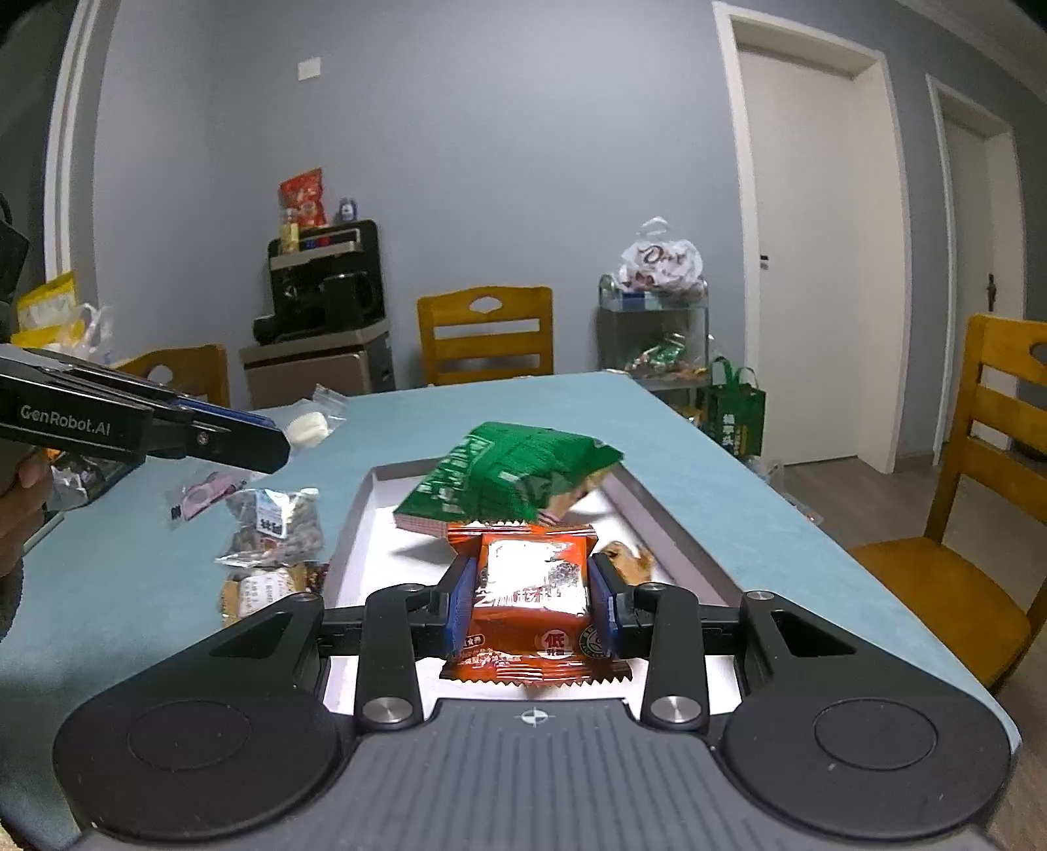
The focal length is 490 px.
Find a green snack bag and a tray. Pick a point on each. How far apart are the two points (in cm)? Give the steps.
Green snack bag: pixel (529, 474), depth ≈ 27.6 cm
Tray: pixel (376, 554), depth ≈ 31.4 cm
Offset in the image plane ≈ 11.9 cm
Depth offset = 31.4 - 27.6 = 3.8 cm
Distance = √(offset in the image plane² + depth offset²) = √(11.9² + 3.8²) = 12.5 cm
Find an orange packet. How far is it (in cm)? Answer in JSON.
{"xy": [532, 630], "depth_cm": 12.8}
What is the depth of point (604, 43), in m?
1.229
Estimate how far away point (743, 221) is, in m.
1.488
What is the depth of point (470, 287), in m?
1.525
